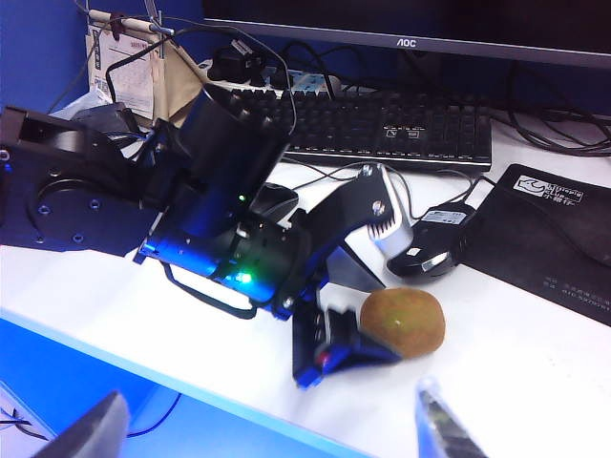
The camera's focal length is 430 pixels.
Input: At what distance from the camera does the brown fuzzy kiwi seen at (403, 320) appear, in mm?
Output: That's 352 mm.
Input: camera distance: the upside-down mouse seen at (430, 252) less than the black keyboard seen at (383, 123)?
Output: Yes.
Input: Taking 700 mm as the threshold, is the smooth dark-grey mouse seen at (272, 201) beyond it from the camera?
Output: No.
Input: Between pixel (381, 76) and pixel (299, 305), which is further from where the shot was taken?
Output: That would be pixel (381, 76).
